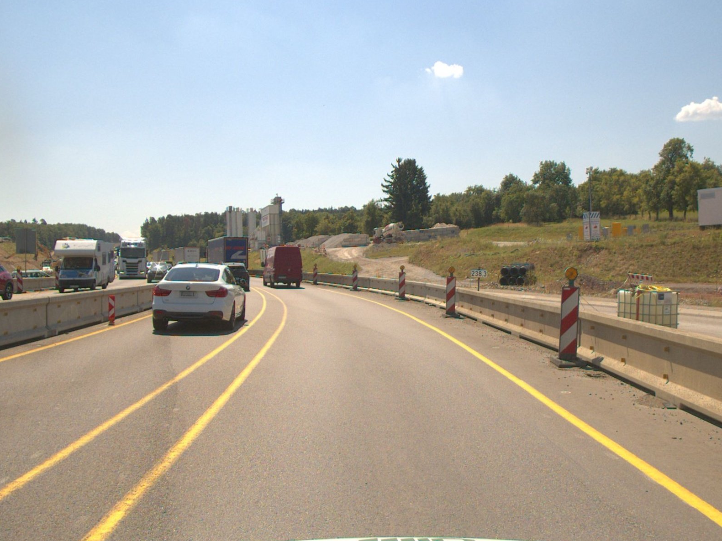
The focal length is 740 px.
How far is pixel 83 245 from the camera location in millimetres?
44082

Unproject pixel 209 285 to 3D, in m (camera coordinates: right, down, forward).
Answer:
(-3.20, 0.30, 15.74)

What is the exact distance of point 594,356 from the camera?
11.5 metres

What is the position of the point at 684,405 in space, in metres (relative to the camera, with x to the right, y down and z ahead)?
(3.57, 1.42, 8.06)

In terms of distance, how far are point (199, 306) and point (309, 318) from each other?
5367 mm

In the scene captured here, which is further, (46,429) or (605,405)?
(605,405)

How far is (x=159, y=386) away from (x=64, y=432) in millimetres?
2383

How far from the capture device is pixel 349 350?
13.1 meters

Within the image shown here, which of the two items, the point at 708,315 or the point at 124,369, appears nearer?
the point at 124,369

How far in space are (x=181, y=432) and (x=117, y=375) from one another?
12.9ft

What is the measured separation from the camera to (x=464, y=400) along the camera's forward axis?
836 centimetres

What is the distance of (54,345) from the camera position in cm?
1365

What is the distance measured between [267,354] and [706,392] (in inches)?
276

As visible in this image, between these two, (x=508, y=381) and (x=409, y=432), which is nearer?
(x=409, y=432)

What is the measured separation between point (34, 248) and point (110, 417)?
154ft

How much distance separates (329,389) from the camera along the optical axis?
901cm

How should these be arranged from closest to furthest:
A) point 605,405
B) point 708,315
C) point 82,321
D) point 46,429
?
point 46,429 → point 605,405 → point 82,321 → point 708,315

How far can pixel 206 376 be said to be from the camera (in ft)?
33.1

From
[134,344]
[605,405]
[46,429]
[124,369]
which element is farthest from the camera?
[134,344]

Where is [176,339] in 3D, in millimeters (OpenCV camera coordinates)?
(-3710, 1313, 14925)

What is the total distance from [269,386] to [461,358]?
4115mm

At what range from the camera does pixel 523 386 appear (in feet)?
30.4

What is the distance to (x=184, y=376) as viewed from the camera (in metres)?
10.1
